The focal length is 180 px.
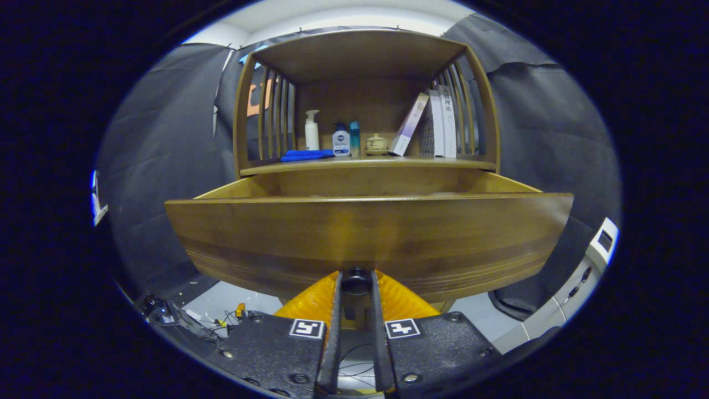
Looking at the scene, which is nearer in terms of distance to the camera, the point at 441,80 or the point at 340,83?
the point at 441,80

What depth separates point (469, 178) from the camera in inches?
13.14

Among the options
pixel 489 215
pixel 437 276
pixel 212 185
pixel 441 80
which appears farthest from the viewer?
pixel 212 185

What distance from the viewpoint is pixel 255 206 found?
0.138 metres

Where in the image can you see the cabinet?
(365, 167)

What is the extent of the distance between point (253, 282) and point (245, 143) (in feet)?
1.116

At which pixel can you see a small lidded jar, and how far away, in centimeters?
[376,143], 55.2 centimeters

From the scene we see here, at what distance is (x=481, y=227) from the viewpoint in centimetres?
13.6

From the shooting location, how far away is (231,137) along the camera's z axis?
2.819 ft

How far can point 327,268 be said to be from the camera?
154 millimetres

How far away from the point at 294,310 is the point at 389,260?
0.093 metres

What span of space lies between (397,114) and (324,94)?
0.975ft

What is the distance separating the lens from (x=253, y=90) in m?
0.780

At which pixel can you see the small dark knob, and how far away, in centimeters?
(356,280), 13.1 centimeters

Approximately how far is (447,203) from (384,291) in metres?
0.092

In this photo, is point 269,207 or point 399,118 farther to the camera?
point 399,118

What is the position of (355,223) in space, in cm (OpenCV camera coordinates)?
(-0.3, 2.0, 13.9)

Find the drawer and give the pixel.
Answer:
(365, 233)

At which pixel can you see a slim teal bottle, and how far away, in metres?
[355,136], 0.585 metres

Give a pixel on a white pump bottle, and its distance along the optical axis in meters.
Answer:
(312, 130), 0.545 meters

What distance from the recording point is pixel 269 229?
5.68 inches

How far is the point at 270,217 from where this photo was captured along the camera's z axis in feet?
0.461

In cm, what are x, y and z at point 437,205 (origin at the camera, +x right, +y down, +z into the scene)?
(6.2, 0.4, 13.2)
